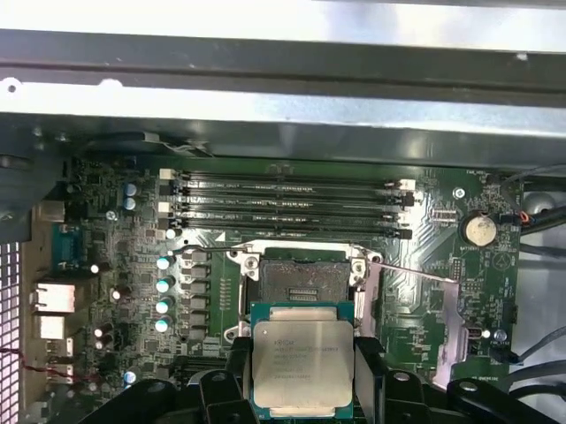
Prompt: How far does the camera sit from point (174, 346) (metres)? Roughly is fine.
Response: About 0.24m.

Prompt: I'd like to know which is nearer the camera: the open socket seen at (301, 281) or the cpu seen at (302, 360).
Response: The cpu.

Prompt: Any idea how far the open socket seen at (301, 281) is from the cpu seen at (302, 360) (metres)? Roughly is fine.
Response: About 0.08m.

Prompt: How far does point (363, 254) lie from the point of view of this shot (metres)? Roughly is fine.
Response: About 0.23m.

